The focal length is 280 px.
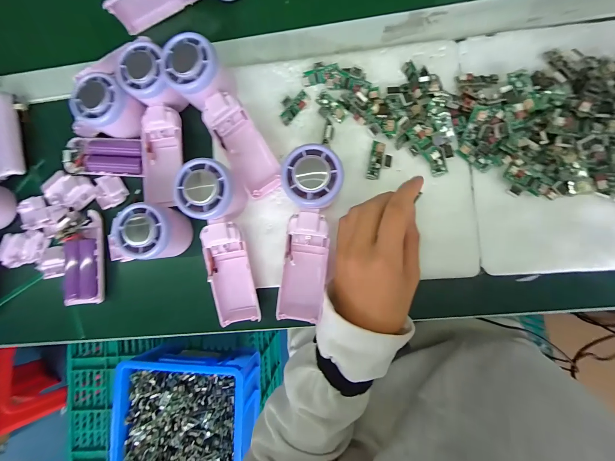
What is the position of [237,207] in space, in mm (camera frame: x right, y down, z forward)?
(-73, -24, 289)

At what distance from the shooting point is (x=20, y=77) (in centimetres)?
35.6

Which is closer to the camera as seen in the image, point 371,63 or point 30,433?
point 371,63

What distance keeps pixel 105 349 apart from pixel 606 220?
0.918m

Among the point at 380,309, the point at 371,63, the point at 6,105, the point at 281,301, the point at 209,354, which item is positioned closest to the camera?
the point at 380,309

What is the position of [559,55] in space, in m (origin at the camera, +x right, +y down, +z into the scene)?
(0.248, -0.173, 0.275)

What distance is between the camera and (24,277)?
334mm

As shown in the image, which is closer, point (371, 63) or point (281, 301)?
point (281, 301)

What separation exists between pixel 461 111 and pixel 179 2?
34.9cm

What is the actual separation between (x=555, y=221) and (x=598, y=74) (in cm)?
13.5

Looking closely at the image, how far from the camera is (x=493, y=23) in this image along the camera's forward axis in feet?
0.990

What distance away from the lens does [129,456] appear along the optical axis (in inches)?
20.81

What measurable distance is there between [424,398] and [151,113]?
433 mm

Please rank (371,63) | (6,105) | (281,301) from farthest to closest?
(6,105) > (371,63) > (281,301)

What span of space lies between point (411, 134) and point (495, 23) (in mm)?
163

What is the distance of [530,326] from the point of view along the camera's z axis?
2.155ft

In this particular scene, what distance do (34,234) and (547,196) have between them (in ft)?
1.833

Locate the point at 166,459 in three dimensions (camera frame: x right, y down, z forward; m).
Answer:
(-0.269, 0.437, 0.533)

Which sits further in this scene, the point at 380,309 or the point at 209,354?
the point at 209,354

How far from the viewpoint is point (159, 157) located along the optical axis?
31.0 cm

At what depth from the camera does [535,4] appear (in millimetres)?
301

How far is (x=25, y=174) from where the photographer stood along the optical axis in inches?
13.09

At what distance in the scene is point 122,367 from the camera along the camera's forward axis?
0.539m
